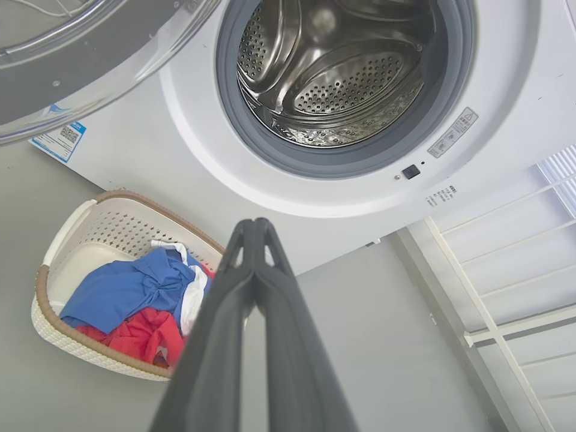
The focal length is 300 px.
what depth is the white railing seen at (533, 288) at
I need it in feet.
5.4 ft
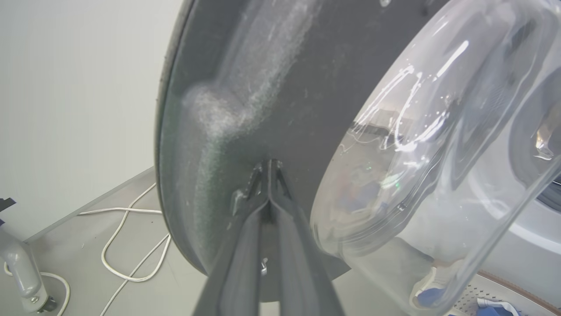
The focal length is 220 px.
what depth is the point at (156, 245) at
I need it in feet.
2.2 ft
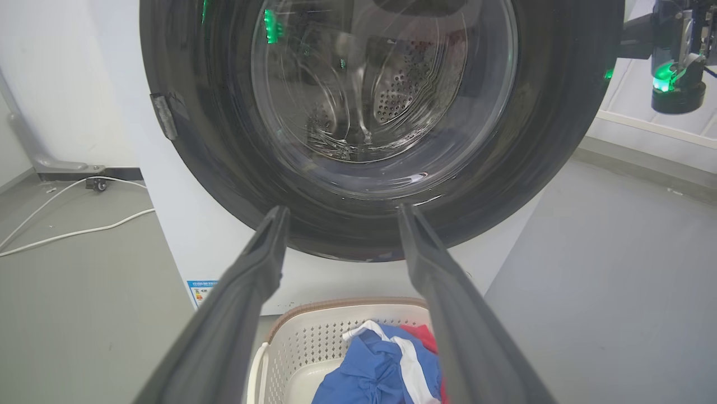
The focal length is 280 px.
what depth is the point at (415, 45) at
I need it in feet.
1.1 ft
